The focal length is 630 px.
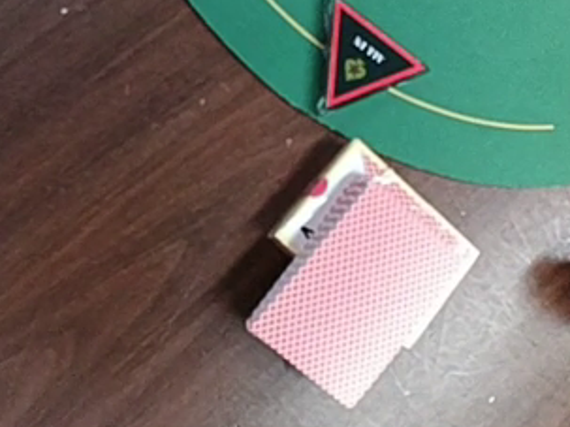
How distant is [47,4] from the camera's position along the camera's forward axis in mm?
310

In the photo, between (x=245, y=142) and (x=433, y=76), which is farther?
(x=433, y=76)

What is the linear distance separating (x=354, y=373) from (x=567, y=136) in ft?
0.65

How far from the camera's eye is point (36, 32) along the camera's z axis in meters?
0.31

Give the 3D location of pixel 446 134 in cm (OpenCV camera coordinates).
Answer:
(9.1, -4.4, 34.6)

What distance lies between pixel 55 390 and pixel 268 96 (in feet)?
0.62

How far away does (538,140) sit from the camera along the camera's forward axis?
1.173 feet

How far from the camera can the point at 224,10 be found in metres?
0.33

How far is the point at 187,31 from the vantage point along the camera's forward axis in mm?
324

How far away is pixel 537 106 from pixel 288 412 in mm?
229

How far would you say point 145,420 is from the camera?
306 mm

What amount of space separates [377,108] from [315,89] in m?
0.04

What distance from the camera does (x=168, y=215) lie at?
316 mm

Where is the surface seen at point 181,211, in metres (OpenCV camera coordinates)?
(-0.052, -0.001, 0.317)

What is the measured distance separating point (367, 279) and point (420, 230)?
3.5 centimetres

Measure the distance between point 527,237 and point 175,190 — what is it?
0.20 meters

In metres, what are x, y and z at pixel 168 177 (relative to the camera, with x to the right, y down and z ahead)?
(-0.059, -0.018, 0.317)

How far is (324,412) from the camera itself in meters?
0.32

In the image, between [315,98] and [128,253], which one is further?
[315,98]

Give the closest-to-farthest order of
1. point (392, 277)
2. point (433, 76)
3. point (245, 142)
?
1. point (392, 277)
2. point (245, 142)
3. point (433, 76)

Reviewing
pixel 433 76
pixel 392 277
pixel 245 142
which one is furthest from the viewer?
pixel 433 76

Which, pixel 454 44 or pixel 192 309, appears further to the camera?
pixel 454 44

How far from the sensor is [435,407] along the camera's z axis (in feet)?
1.10
